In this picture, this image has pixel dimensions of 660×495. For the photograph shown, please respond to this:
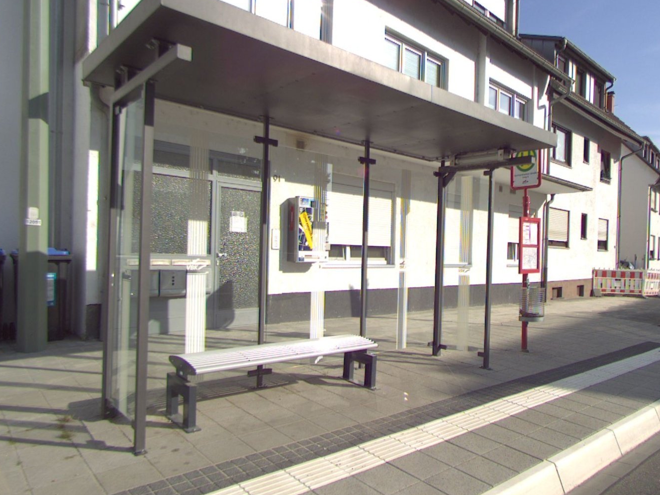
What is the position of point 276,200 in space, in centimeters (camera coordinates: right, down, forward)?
(-83, -72, 793)

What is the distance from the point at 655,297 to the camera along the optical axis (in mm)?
17805

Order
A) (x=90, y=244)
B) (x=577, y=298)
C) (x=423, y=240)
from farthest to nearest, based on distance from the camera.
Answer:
(x=577, y=298) → (x=423, y=240) → (x=90, y=244)

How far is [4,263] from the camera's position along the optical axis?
235 inches

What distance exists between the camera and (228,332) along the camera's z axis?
6.91m

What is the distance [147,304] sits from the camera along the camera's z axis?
3192 mm

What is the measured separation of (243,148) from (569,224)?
1368cm

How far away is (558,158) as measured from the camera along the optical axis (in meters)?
16.4

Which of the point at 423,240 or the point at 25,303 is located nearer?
the point at 25,303

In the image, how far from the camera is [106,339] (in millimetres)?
6096

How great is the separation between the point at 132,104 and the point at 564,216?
16.2m

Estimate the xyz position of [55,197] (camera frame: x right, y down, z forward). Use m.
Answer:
(-3.52, -0.62, 6.63)

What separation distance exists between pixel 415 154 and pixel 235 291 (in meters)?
3.42

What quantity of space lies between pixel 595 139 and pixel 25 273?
746 inches

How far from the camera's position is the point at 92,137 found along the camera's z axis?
6114mm

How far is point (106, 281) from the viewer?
6.14 metres

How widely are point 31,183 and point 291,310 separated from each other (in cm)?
408

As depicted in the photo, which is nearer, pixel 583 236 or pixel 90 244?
pixel 90 244

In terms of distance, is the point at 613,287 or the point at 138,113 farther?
the point at 613,287

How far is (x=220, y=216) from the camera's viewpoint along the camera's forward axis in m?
7.26

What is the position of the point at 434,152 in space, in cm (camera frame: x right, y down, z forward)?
(128, -111, 598)

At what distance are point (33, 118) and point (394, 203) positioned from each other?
21.0 feet

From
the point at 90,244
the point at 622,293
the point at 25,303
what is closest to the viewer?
the point at 25,303
